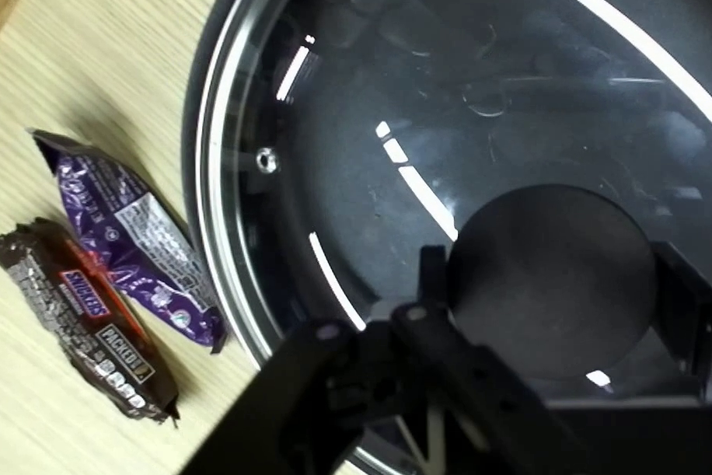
the purple wrapped bar @ (134, 240) maximum length (inches) = 5.1
